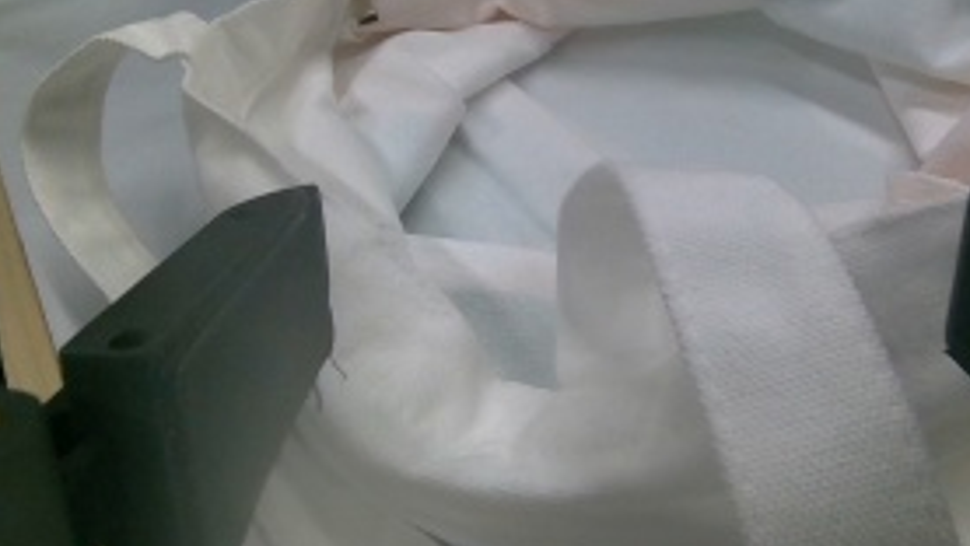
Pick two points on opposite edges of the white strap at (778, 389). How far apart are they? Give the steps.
Actual size: about 2.2 cm
Edges: (707, 413), (887, 354)
Size in the image = sqrt((887 - 707)^2 + (413 - 354)^2) = 189 px
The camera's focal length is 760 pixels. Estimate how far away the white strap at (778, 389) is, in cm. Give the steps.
Depth = focal length * actual size / size in the image = 760 * 2.2 / 189 = 8.8 cm
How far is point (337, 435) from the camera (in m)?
0.142
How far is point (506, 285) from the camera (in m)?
0.196
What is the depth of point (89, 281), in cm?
24.8
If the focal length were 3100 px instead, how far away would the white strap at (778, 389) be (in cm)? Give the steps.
Depth = focal length * actual size / size in the image = 3100 * 2.2 / 189 = 36.1 cm
